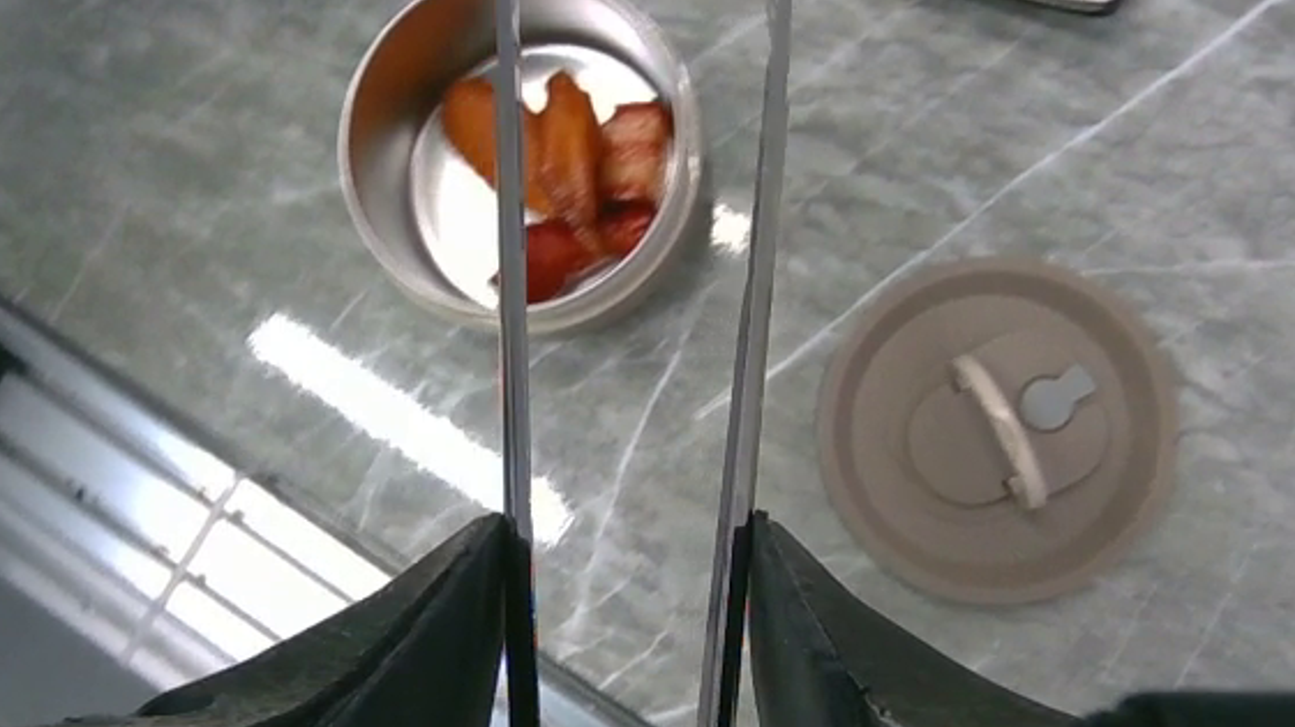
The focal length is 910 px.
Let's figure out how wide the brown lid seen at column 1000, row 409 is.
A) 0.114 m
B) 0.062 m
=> A)
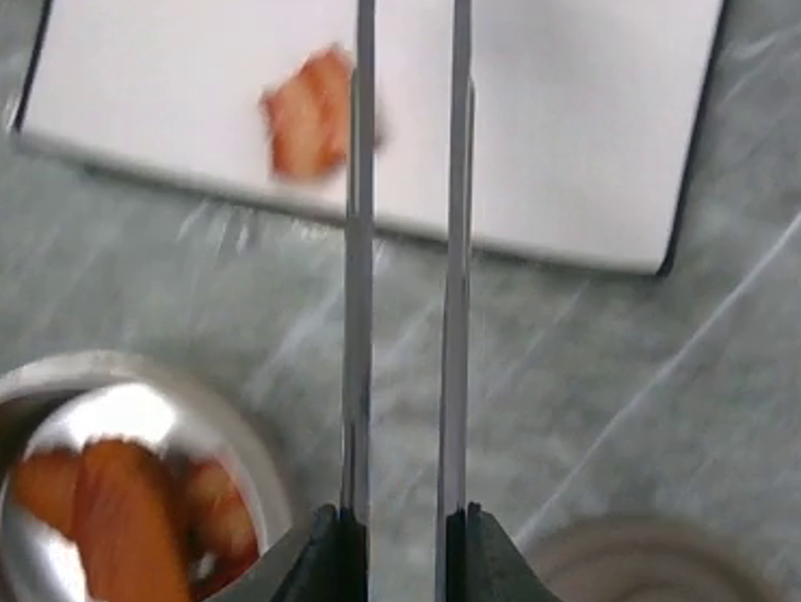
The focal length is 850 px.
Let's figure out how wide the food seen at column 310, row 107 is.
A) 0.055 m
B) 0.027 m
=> B)
